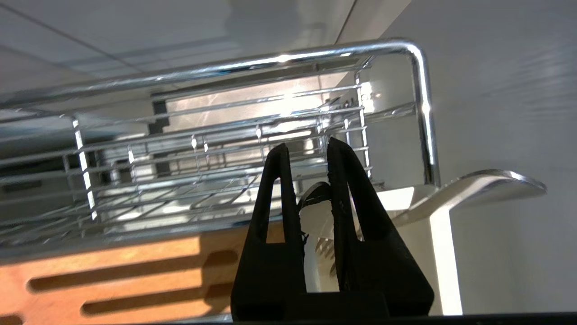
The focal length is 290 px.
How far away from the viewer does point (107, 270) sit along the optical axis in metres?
0.16

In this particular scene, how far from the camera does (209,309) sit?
0.15 meters

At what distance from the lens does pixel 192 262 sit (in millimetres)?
154

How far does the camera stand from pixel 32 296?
158mm

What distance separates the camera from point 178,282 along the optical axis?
0.15 meters

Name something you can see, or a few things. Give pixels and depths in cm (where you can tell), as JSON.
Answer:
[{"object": "chrome corner rail", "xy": [422, 104]}, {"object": "white utensil box", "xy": [444, 252]}, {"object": "slotted wooden strip", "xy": [117, 276], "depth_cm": 15.6}, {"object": "metal fork", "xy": [473, 185]}]

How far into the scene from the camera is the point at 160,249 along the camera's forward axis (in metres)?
0.15

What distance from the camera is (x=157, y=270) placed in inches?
6.11

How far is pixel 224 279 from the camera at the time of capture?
0.15m

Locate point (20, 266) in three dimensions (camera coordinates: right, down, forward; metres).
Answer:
(-0.144, 0.053, 0.156)

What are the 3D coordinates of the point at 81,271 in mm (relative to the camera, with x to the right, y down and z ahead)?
(-112, 57, 157)
